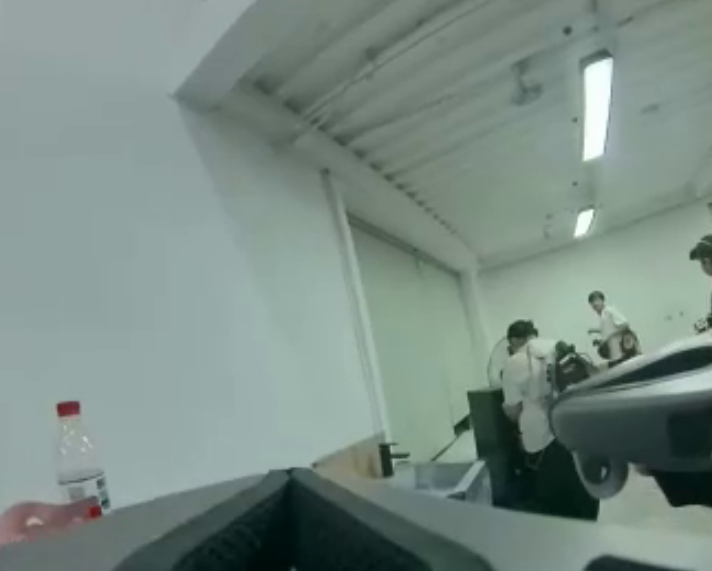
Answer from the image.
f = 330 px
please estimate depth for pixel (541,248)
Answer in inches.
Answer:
199.1 in
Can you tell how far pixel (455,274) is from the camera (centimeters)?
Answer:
507.7 cm
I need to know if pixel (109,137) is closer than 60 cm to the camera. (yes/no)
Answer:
No
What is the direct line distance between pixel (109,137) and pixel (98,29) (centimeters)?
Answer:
61.4 cm
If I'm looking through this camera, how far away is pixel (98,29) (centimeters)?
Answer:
93.7 cm
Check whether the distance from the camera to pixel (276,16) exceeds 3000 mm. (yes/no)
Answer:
No
